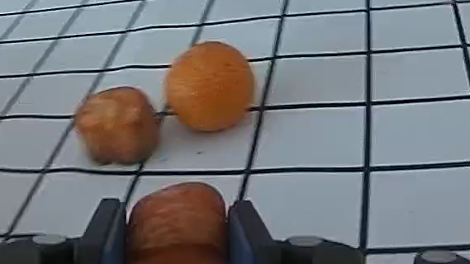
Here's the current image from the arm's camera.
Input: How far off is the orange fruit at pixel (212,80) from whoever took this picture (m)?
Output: About 0.250 m from the camera.
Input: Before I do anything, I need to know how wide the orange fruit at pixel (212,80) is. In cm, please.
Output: 3.7 cm
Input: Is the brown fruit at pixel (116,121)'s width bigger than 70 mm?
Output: No
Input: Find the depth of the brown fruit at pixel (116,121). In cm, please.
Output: 25.4 cm from the camera.
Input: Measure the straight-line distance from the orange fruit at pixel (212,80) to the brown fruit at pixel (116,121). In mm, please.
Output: Just about 43 mm.
